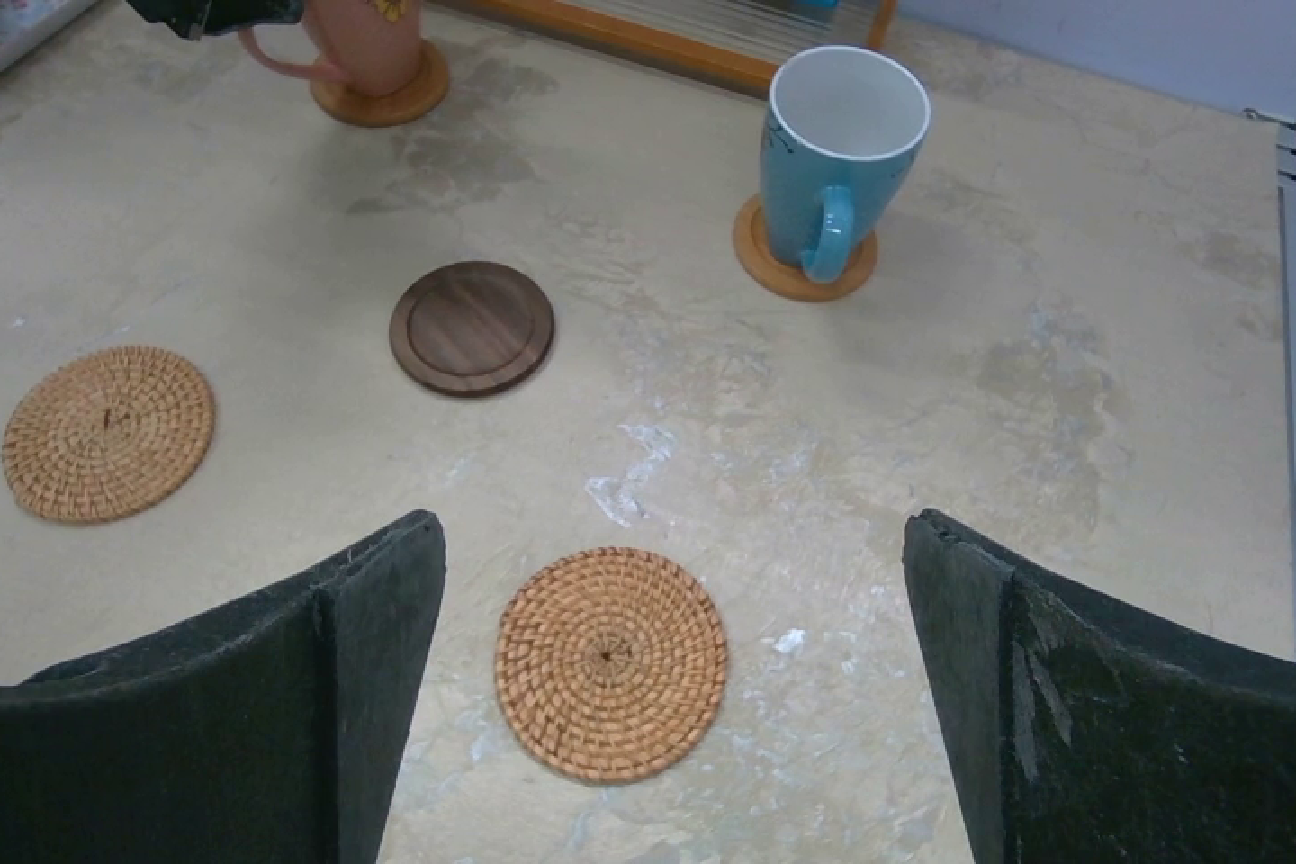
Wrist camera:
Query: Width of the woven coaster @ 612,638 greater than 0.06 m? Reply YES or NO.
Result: YES.
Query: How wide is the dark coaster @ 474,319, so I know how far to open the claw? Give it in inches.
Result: 3.5
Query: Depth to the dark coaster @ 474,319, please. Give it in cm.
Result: 43.6
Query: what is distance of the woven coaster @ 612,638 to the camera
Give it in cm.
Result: 36.3
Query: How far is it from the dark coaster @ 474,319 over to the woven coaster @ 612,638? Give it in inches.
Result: 7.7
